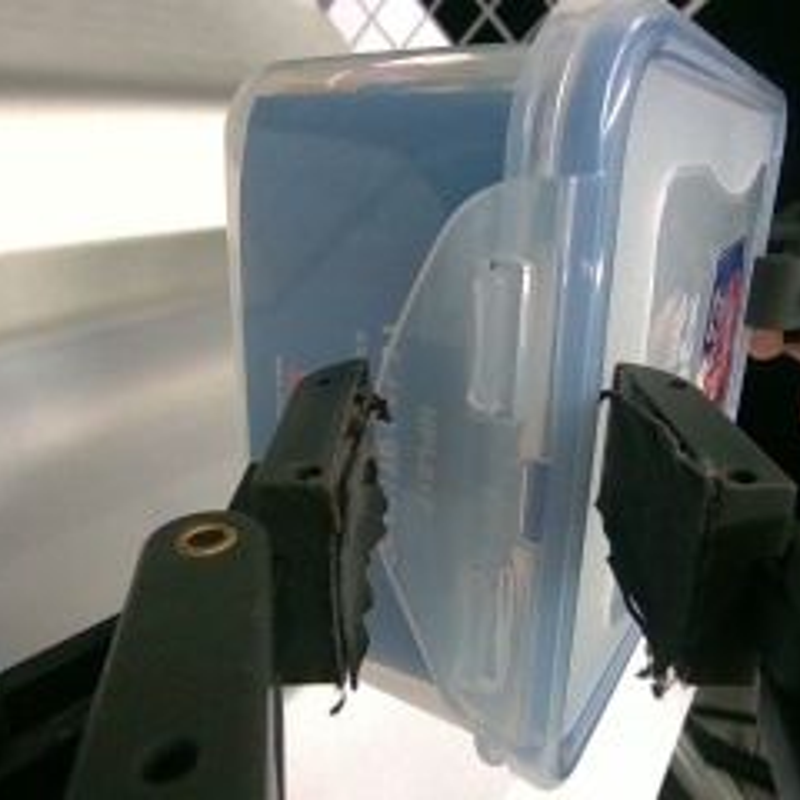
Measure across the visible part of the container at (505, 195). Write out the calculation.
True span ≈ 12.1 cm
Opposite edges: (416, 670), (521, 45)
Span in the image = √((521 - 416)² + (670 - 45)²) = 634 px
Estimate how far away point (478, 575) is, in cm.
12.6
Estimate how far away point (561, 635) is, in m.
0.121
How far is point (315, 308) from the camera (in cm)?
14.3
